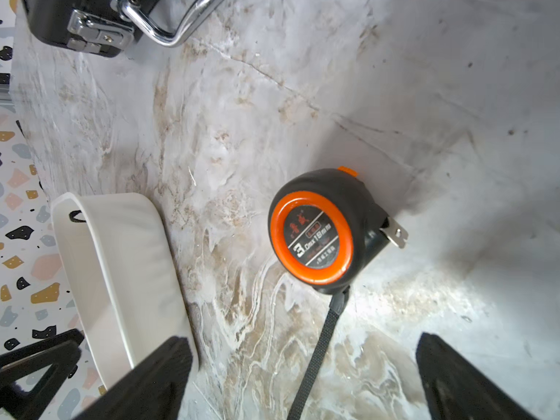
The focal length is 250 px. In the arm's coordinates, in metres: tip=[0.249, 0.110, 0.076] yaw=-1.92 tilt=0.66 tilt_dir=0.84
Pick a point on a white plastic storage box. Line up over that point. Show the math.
White plastic storage box: at (113, 249)
Where the gripper would land: (368, 278)
Gap right in the picture ≈ -0.216 m
Gap up in the picture ≈ -0.016 m, after correcting for the viewing angle (in raw pixels, the point is above the landing spot)
Picture right, in the arm's axes = (cos(yaw), sin(yaw)) = (cos(-1.92), sin(-1.92)) = (-0.342, -0.940)
Picture up, in the arm's axes = (-sin(yaw), cos(yaw)) = (0.940, -0.342)
Move = gap right × picture right + gap up × picture up = -0.216 × (-0.342, -0.940) + (-0.016) × (0.940, -0.342) = (0.059, 0.209) m
New position = tip + move = (0.249, 0.110) + (0.059, 0.209) = (0.308, 0.319) m
Distance to move = √(0.059² + 0.209²) = 0.217 m
Lined up before the move (within 0.02 m)? 0.217 ≥ 0.02, so no
